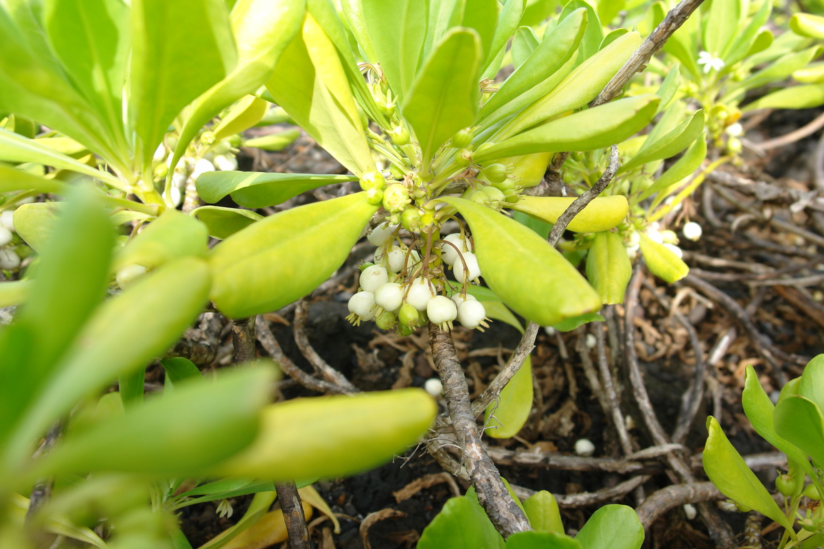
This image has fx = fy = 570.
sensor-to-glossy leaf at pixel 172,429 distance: 0.127 meters.
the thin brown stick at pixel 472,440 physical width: 0.010 meters.
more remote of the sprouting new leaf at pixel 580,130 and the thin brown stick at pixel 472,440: The thin brown stick.
